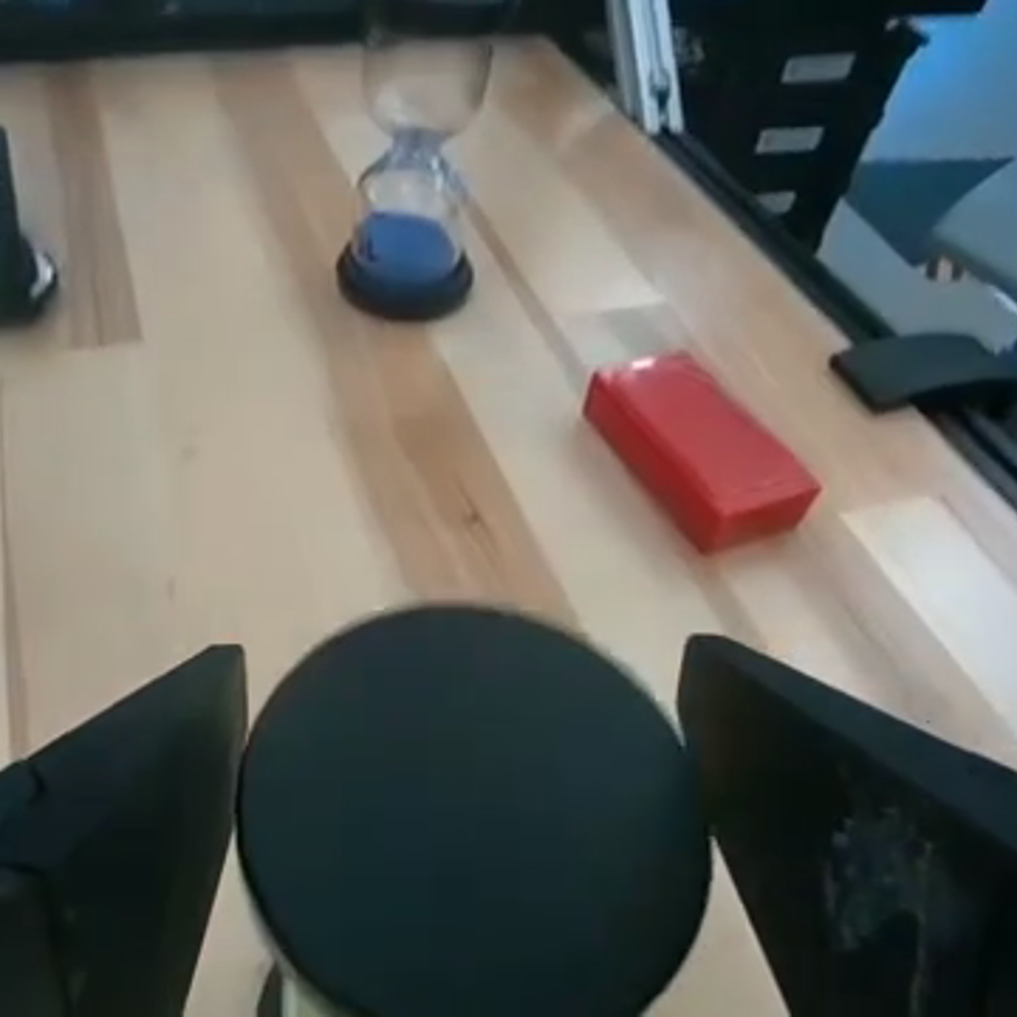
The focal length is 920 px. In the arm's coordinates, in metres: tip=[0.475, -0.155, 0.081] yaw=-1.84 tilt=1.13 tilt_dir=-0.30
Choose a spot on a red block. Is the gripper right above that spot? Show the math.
Red block: pixel (727, 478)
Going straight down, the gripper lands at: (475, 677)
Gap right in the picture ≈ 0.082 m
Gap up in the picture ≈ 0.113 m
Picture right, in the arm's axes = (cos(yaw), sin(yaw)) = (cos(-1.84), sin(-1.84)) = (-0.266, -0.964)
Picture up, in the arm's axes = (-sin(yaw), cos(yaw)) = (0.964, -0.266)
Move = gap right × picture right + gap up × picture up = 0.082 × (-0.266, -0.964) + 0.113 × (0.964, -0.266) = (0.087, -0.109) m
Target = tip + move = (0.475, -0.155) + (0.087, -0.109) = (0.562, -0.264) m
Distance to move = √(0.087² + (-0.109)²) = 0.139 m
Lined up (within 0.02 m)? 0.139 ≥ 0.02, so no
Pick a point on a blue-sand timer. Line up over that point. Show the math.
Blue-sand timer: pixel (405, 269)
Going straight down, the gripper lands at: (475, 677)
Gap right in the picture ≈ -0.002 m
Gap up in the picture ≈ 0.202 m
Picture right, in the arm's axes = (cos(yaw), sin(yaw)) = (cos(-1.84), sin(-1.84)) = (-0.266, -0.964)
Picture up, in the arm's axes = (-sin(yaw), cos(yaw)) = (0.964, -0.266)
Move = gap right × picture right + gap up × picture up = -0.002 × (-0.266, -0.964) + 0.202 × (0.964, -0.266) = (0.195, -0.052) m
Target = tip + move = (0.475, -0.155) + (0.195, -0.052) = (0.670, -0.207) m
Distance to move = √(0.195² + (-0.052)²) = 0.202 m
Lined up before the move (within 0.02 m)? 0.202 ≥ 0.02, so no
